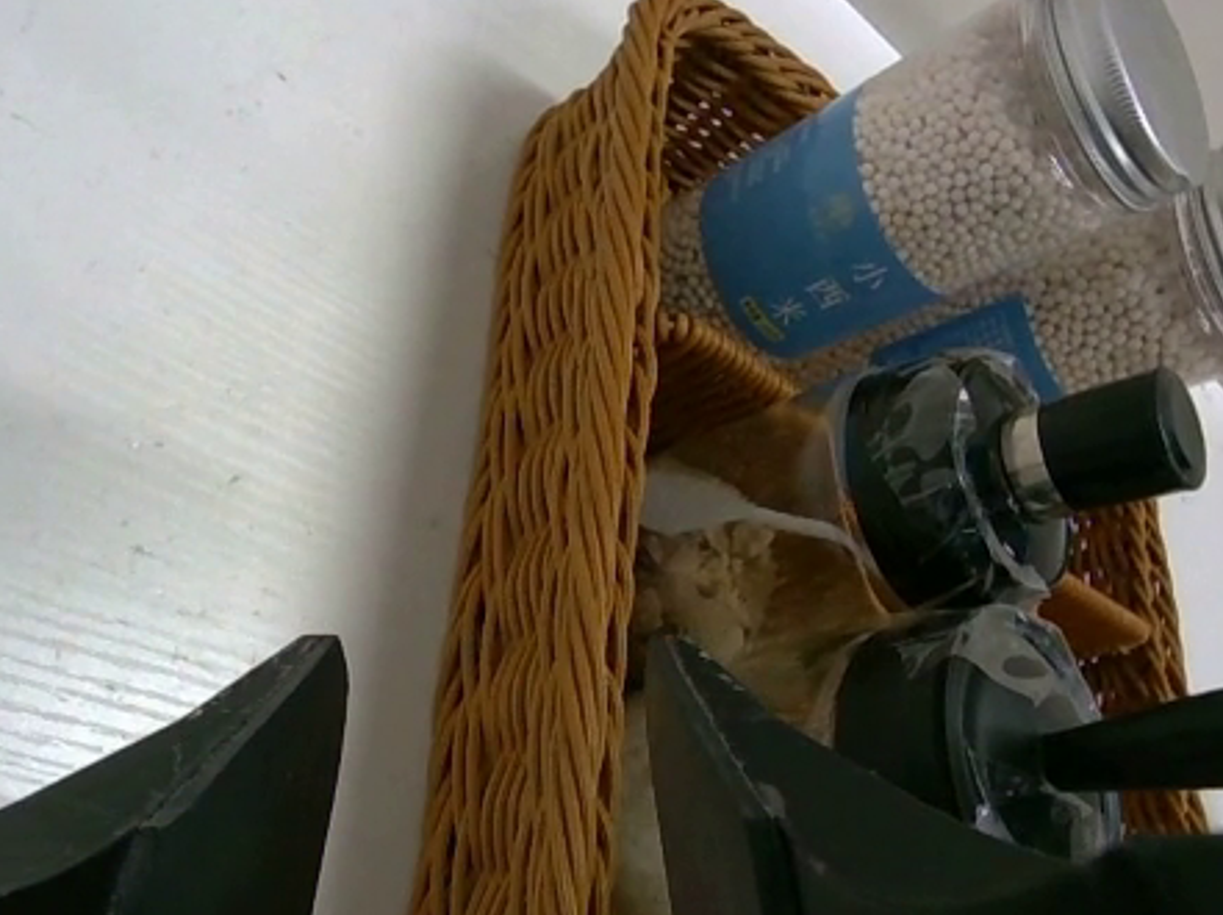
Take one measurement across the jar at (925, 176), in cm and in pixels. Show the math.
Real size ≈ 5.6 cm
Opposite edges: (873, 78), (980, 278)
Size in pixels = sqrt((980 - 873)^2 + (278 - 78)^2) = 227 px
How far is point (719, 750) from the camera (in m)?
0.098
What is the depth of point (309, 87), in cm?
28.8
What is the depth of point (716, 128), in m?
0.346
